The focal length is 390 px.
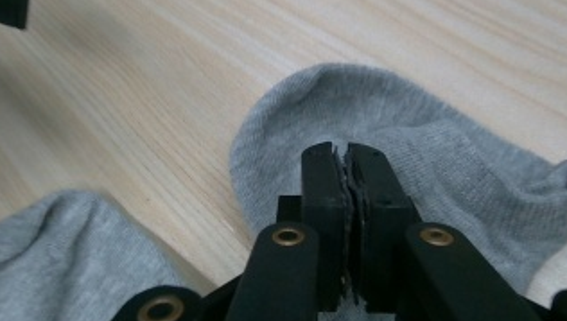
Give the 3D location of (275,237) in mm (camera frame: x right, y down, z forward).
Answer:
(-1, 14, 69)

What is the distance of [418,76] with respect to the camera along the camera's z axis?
142 millimetres

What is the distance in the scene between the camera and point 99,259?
123mm

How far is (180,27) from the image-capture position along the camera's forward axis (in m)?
0.167

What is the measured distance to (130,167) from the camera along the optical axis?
14.2cm

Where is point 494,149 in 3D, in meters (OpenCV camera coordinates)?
(0.065, -0.003, 0.116)

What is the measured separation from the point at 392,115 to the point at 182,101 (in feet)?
0.258

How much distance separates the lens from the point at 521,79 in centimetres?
13.6

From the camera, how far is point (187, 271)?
12.4cm

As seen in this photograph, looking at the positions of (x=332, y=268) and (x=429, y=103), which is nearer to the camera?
(x=332, y=268)

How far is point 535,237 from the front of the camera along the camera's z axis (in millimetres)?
100

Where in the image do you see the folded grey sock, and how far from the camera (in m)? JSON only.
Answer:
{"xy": [429, 160], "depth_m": 0.113}

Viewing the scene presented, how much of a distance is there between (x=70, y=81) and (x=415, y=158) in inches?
5.42

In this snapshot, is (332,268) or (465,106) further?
(465,106)

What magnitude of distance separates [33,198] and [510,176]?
15.5 cm

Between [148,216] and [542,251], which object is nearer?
[542,251]

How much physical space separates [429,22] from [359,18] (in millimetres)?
28

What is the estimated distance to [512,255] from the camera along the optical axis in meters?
0.102
